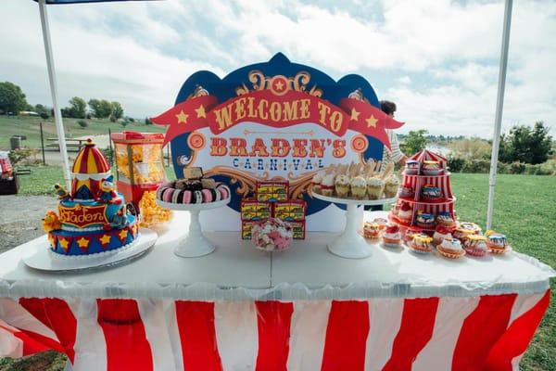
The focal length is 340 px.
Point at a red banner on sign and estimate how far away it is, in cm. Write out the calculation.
Pixel: (275, 114)
Endpoints: (153, 118), (401, 123)
Apparent span = √((401 − 153)² + (123 − 118)²) = 248 px
True span ≈ 100.8 cm
Depth = focal length × true span ÷ apparent span = 340 × 100.8 ÷ 248 = 138.2 cm
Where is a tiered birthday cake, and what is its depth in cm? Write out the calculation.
Pixel: (90, 211)
Endpoints: (87, 256), (94, 143)
Apparent span = √((94 − 87)² + (256 − 143)²) = 113 px
True span ≈ 36.9 cm
Depth = focal length × true span ÷ apparent span = 340 × 36.9 ÷ 113 = 111.0 cm
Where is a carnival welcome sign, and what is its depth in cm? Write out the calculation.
Pixel: (274, 129)
Endpoints: (154, 121), (402, 123)
Apparent span = √((402 − 154)² + (123 − 121)²) = 248 px
True span ≈ 101.5 cm
Depth = focal length × true span ÷ apparent span = 340 × 101.5 ÷ 248 = 139.2 cm
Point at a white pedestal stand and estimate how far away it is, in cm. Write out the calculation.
Pixel: (352, 227)
Endpoints: (349, 258), (354, 199)
Apparent span = √((354 − 349)² + (258 − 199)²) = 59 px
True span ≈ 21.1 cm
Depth = focal length × true span ÷ apparent span = 340 × 21.1 ÷ 59 = 121.6 cm
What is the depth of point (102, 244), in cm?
109.7
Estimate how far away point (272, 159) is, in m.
1.399
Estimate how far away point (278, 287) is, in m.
0.989
